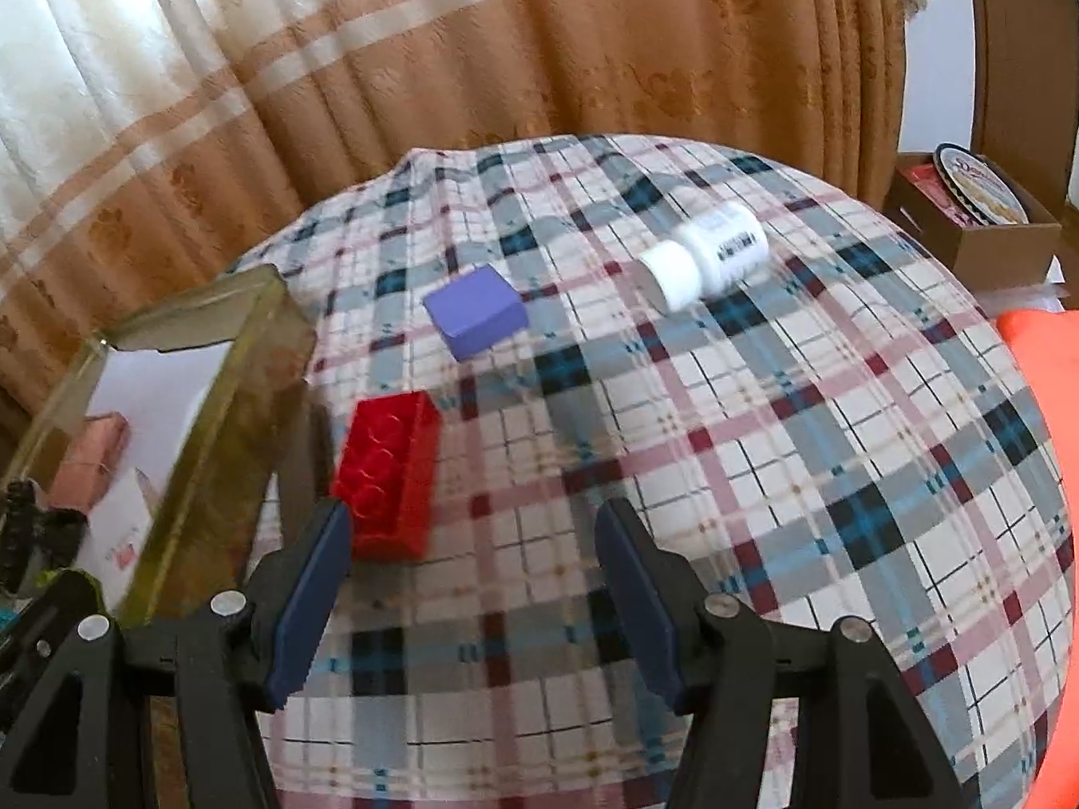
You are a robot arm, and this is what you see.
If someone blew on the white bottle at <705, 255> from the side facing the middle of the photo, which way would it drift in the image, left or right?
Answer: right
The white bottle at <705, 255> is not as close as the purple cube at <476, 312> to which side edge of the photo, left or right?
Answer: left
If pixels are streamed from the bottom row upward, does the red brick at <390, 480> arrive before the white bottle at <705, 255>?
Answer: yes
